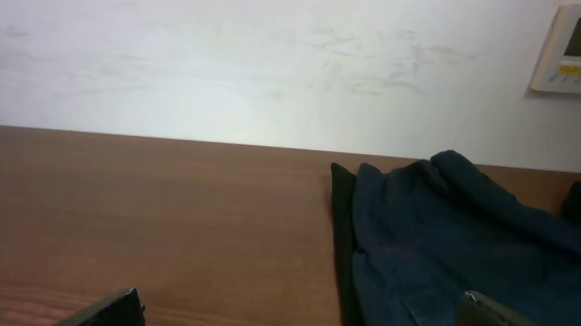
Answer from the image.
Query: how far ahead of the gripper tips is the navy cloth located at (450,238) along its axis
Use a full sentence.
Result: The forward offset of the navy cloth located at (450,238) from the gripper's fingertips along the approach axis is 0.259 metres.
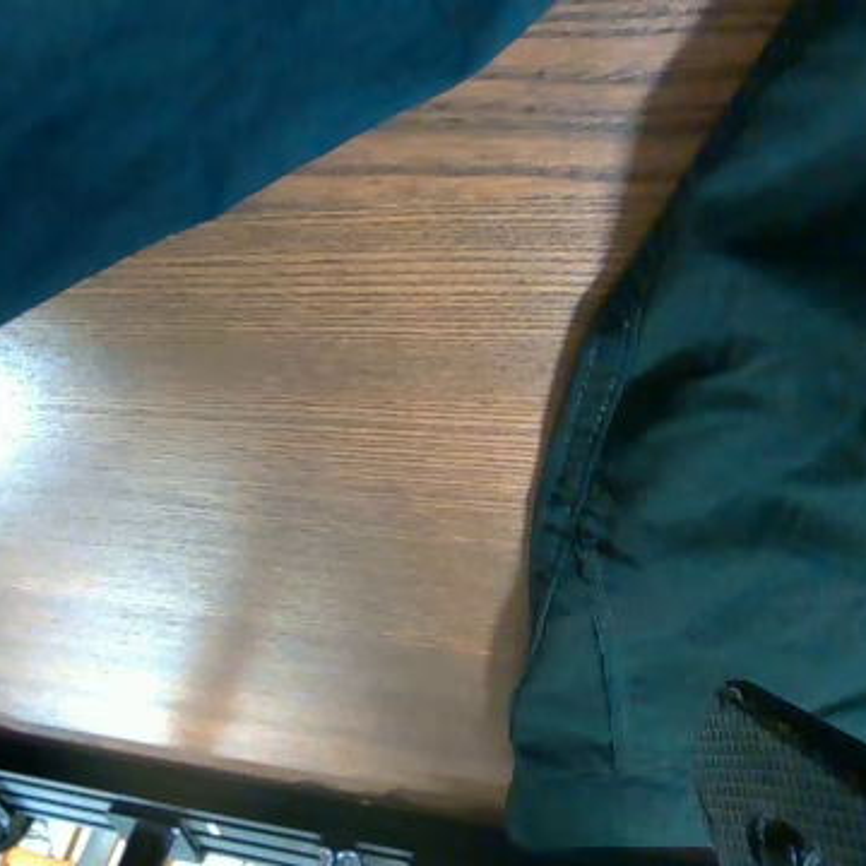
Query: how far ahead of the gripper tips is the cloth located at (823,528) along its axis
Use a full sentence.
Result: The forward offset of the cloth located at (823,528) from the gripper's fingertips along the approach axis is 0.099 metres.
